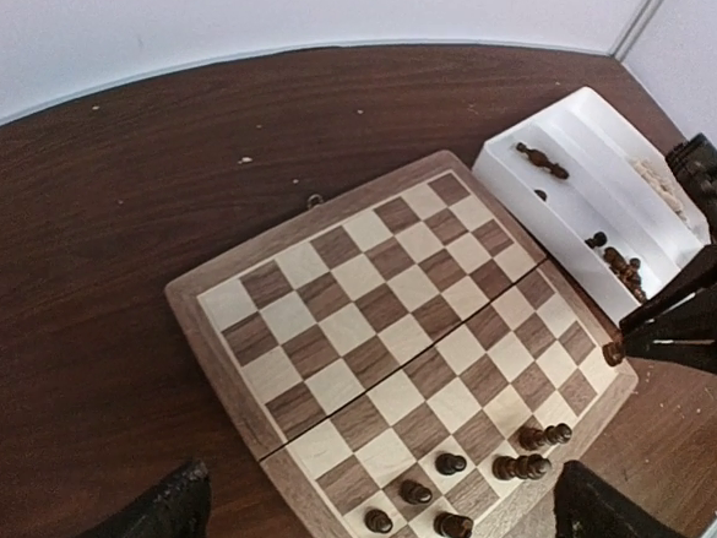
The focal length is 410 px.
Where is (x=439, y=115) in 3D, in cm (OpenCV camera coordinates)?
(9.2, -17.8, 45.0)

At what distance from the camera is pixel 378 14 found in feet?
1.62

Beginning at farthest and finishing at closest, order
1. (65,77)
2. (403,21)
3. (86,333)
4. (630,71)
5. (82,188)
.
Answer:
(630,71)
(403,21)
(65,77)
(82,188)
(86,333)

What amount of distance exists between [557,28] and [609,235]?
45.1cm

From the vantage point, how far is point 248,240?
0.31m

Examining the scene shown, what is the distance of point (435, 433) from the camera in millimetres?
261

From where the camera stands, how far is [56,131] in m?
0.37

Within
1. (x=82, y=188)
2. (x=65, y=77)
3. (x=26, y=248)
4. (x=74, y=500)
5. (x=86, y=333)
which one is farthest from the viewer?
(x=65, y=77)

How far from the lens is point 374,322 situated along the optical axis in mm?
294

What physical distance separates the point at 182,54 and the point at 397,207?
1.159 ft

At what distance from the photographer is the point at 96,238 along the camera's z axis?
0.32m

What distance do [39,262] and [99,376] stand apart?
0.13m

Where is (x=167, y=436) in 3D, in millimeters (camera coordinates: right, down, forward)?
(-138, 118, 257)

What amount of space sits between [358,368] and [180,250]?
0.583 feet

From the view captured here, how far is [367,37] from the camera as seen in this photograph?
0.52 metres

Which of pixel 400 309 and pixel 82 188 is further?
pixel 82 188

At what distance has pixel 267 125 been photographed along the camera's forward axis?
0.41 meters

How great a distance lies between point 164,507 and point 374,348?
8.65 inches

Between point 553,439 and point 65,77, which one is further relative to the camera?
point 65,77

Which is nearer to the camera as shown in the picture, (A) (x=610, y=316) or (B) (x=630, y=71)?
(A) (x=610, y=316)

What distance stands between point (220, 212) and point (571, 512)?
0.34 meters

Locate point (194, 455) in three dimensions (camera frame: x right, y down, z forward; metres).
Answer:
(-0.116, 0.129, 0.254)

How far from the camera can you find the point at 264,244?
1.023 feet
